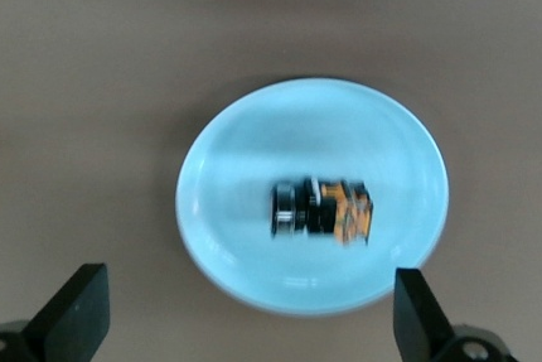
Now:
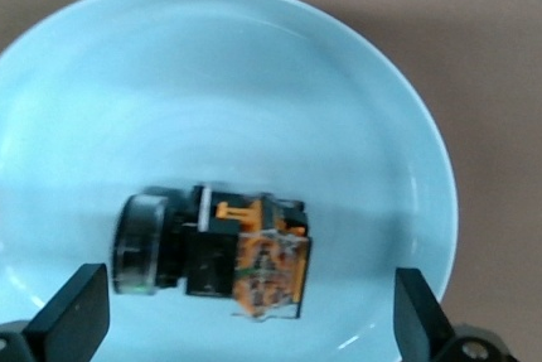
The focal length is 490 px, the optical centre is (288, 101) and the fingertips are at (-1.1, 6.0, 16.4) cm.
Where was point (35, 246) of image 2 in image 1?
[219, 217]
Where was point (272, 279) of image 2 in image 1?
[353, 225]
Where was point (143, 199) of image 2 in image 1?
[281, 187]
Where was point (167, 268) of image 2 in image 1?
[300, 222]
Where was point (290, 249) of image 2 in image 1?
[362, 209]
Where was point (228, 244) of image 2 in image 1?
[332, 209]
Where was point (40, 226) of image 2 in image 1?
[221, 206]
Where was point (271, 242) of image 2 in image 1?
[352, 207]
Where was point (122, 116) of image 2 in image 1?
[261, 145]
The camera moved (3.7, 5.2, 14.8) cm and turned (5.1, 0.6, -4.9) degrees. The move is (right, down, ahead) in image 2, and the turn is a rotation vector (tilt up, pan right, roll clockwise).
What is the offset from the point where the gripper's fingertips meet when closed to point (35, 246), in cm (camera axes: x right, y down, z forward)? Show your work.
Same point in image 1: (219, 217)
Lens distortion: small
Without the rotation = (219, 217) rotated by (-5.1, -0.6, 4.9) degrees = (200, 258)
Disparity in x = 200 - 35 = 165 px
Pixels from centre = 200 - 288 = -88 px
Depth = (focal length * move right - pixels from centre * move ahead) / disparity = (490 * 3.7 - (-88) * 14.8) / 165 = (1813 - (-1302.4)) / 165 = 3115.4 / 165 = 18.9 cm
Right of the camera = (x - centre x) * depth / focal length = (35 - 288) * 18.9 / 490 = -9.8 cm
Down from the camera = (y - centre y) * depth / focal length = (246 - 101) * 18.9 / 490 = 5.6 cm
From the fingertips = (right, down, depth) - fingertips = (-9.8, 5.6, 18.9) - (-1.1, 6.0, 16.4) = (-8.7, -0.4, 2.5) cm
Between the fingers? no
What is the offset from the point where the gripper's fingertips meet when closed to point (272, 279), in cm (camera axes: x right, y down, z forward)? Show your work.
Same point in image 1: (353, 225)
Lens distortion: small
Without the rotation = (353, 225) rotated by (-5.1, -0.6, 4.9) degrees = (337, 277)
Disparity in x = 337 - 272 = 65 px
Pixels from centre = 337 - 288 = 49 px
Depth = (focal length * move right - pixels from centre * move ahead) / disparity = (490 * 3.7 - 49 * 14.8) / 65 = (1813 - 725.2) / 65 = 1087.8 / 65 = 16.7 cm
Right of the camera = (x - centre x) * depth / focal length = (272 - 288) * 16.7 / 490 = -0.5 cm
Down from the camera = (y - centre y) * depth / focal length = (279 - 101) * 16.7 / 490 = 6.1 cm
From the fingertips = (right, down, depth) - fingertips = (-0.5, 6.1, 16.7) - (-1.1, 6.0, 16.4) = (0.6, 0.1, 0.3) cm
Between the fingers? yes
